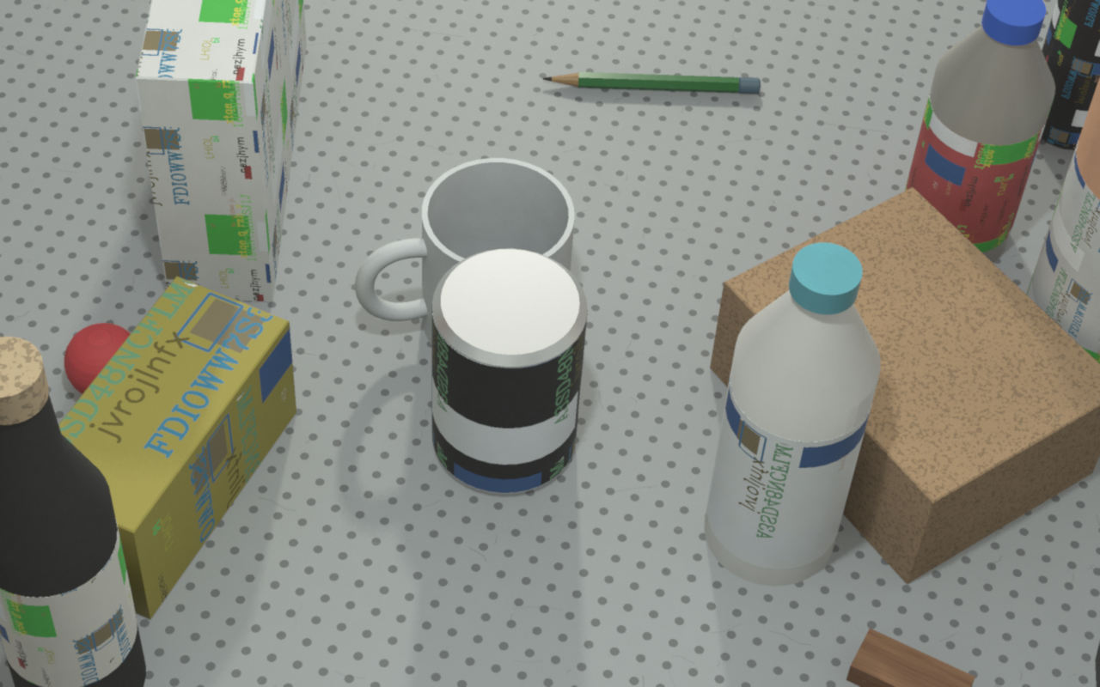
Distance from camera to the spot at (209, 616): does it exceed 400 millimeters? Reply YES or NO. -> YES.
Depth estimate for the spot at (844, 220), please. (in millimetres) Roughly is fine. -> 1179
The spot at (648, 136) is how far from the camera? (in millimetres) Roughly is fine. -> 1215
